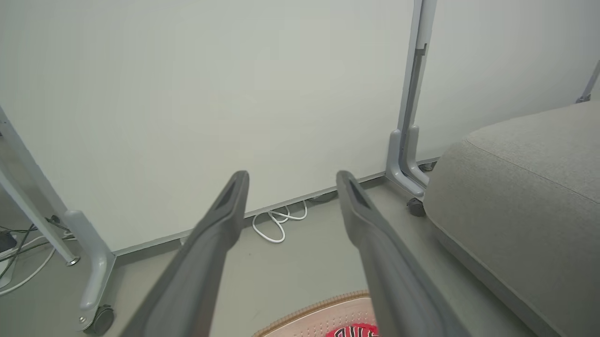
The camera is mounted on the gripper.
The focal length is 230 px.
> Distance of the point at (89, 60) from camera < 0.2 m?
No
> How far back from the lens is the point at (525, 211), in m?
Roughly 0.369 m
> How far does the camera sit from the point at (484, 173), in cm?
Roughly 43.5 cm
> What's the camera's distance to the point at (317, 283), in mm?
Roughly 588 mm
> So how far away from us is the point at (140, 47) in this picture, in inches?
Roughly 17.3 in
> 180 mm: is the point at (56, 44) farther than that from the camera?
Yes
